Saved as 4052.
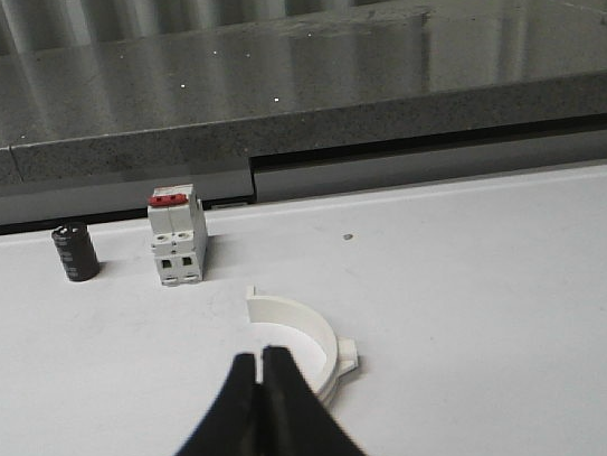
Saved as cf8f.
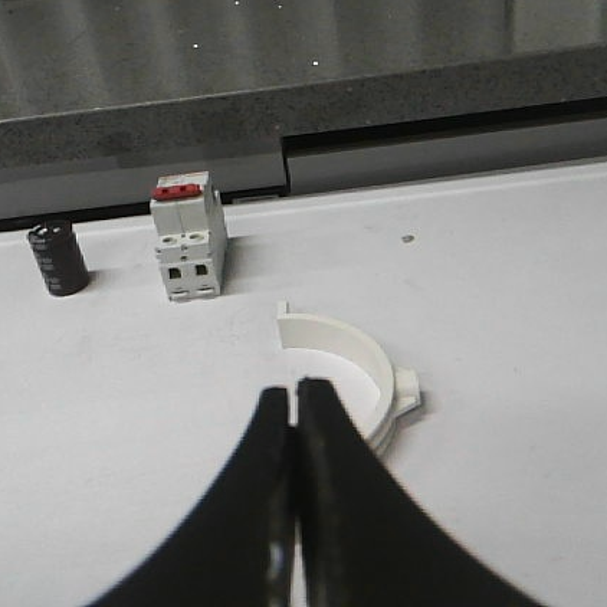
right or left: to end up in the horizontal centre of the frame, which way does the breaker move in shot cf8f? right
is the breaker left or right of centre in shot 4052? left
